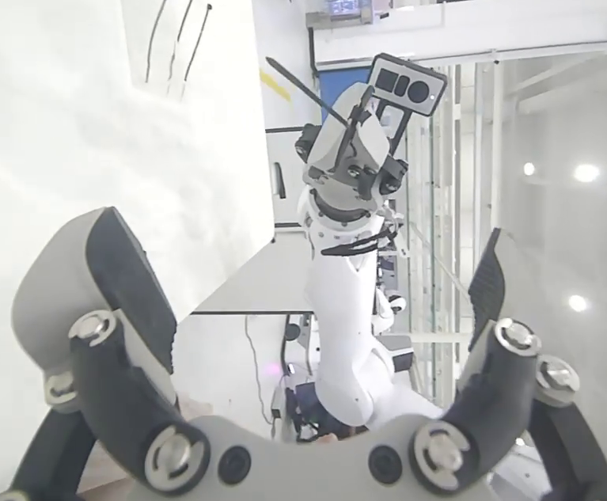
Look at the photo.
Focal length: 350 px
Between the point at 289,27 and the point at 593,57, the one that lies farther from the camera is the point at 593,57.
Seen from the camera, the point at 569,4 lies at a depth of 8.1 ft.
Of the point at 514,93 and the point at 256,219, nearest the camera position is the point at 256,219.
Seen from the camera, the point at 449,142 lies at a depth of 13.6 ft.
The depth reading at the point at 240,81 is 1.7 ft.
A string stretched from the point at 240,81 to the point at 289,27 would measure 7.3 ft.
